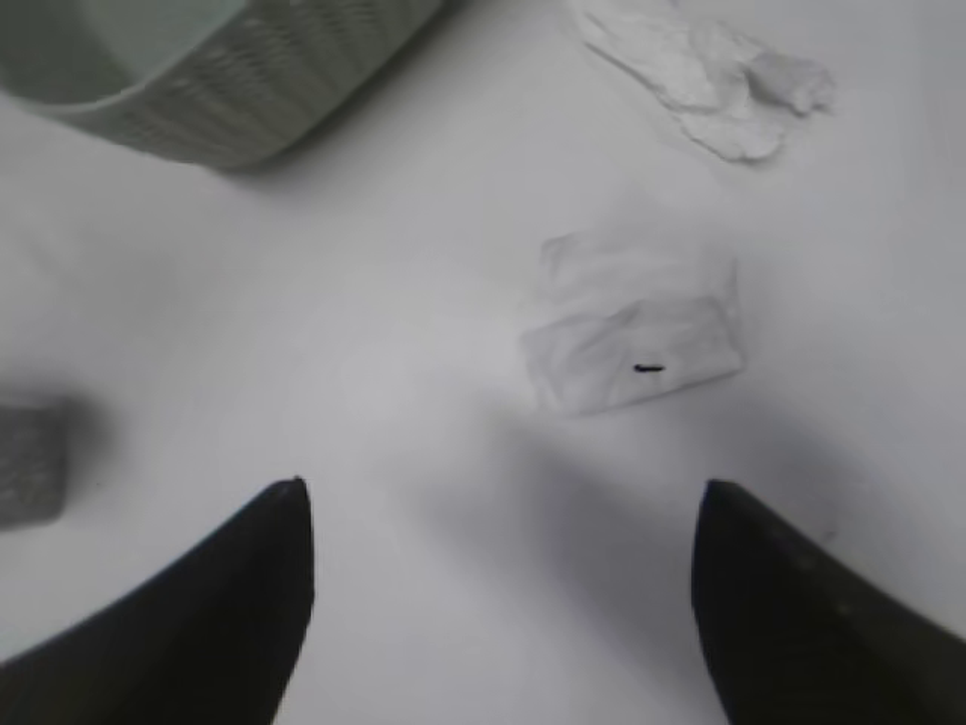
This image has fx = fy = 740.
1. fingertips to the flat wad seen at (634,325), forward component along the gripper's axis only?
12.1 centimetres.
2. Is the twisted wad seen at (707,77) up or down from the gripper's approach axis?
Up.
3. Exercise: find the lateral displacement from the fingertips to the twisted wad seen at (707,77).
Right: 6.8 centimetres.
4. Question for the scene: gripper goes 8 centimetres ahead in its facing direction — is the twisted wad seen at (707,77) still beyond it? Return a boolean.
True
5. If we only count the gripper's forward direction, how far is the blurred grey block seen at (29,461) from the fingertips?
10.0 centimetres.
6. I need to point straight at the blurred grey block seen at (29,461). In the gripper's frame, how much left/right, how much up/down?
Left: 14.3 centimetres, down: 4.2 centimetres.
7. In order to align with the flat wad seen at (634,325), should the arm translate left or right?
Right.
